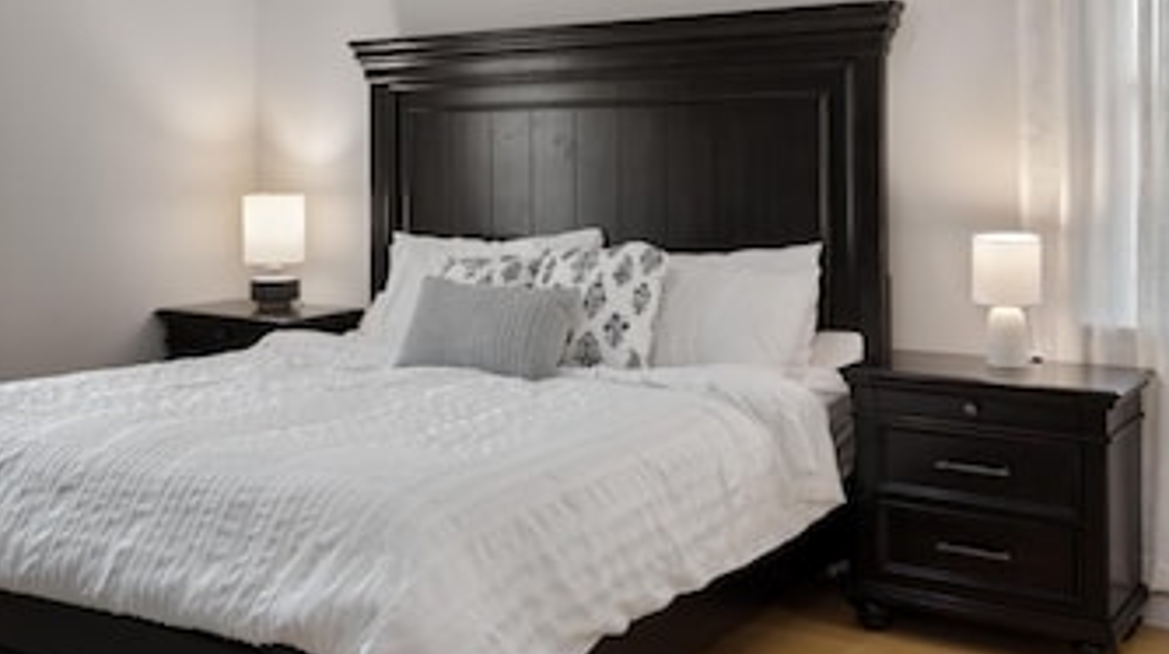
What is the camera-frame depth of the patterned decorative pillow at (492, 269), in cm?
432.0
